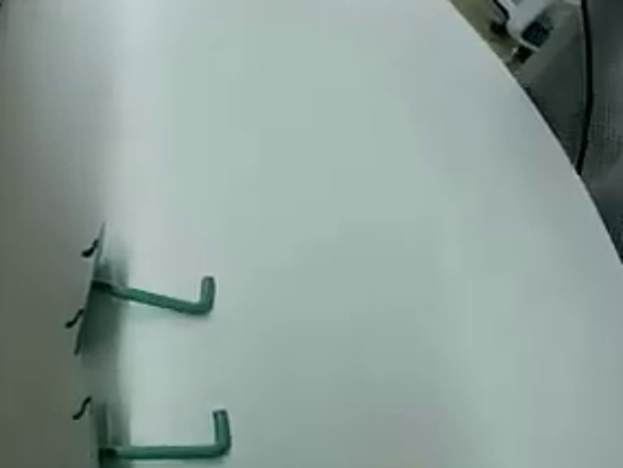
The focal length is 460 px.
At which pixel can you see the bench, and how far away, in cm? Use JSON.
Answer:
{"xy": [339, 149], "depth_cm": 21.1}

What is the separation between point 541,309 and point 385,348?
0.084 meters

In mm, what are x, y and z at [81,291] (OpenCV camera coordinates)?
(-79, 19, 144)

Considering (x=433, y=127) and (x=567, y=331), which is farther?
(x=433, y=127)

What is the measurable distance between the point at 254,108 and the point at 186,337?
11.9 centimetres

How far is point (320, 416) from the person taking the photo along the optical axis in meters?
0.141

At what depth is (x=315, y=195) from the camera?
0.192m

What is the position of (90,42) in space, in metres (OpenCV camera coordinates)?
(-0.118, -0.115, 0.229)

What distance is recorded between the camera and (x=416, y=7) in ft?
1.084

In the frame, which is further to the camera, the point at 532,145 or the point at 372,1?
the point at 372,1

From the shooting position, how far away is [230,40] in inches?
9.77

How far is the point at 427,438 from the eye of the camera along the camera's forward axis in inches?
5.71

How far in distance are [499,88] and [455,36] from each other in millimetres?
59

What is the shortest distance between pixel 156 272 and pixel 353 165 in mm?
100

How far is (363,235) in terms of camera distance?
0.186 metres

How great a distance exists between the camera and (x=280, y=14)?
0.909ft

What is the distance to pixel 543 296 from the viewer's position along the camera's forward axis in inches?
7.60

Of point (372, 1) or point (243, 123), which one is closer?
point (243, 123)
